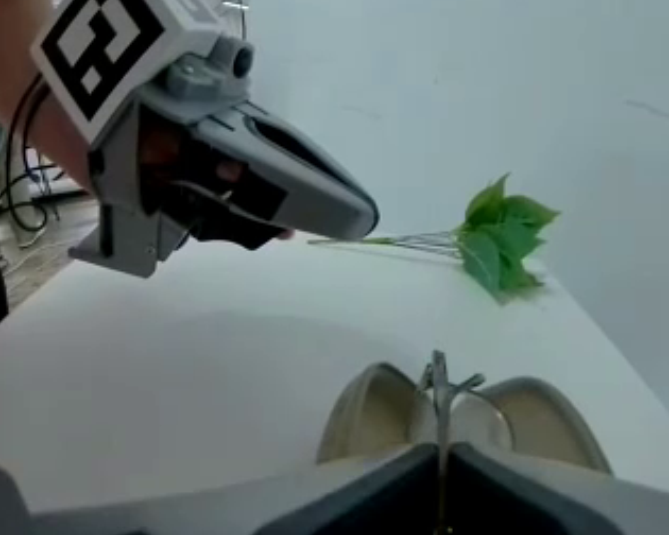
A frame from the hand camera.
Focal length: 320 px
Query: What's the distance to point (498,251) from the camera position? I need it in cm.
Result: 33 cm
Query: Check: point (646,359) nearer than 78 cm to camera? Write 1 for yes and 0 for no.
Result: 1
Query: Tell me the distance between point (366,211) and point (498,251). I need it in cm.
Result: 22 cm
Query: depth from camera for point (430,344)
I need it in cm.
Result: 27 cm
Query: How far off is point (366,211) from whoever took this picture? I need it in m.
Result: 0.18 m
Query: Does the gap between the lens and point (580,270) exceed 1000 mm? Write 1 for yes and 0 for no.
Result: 0
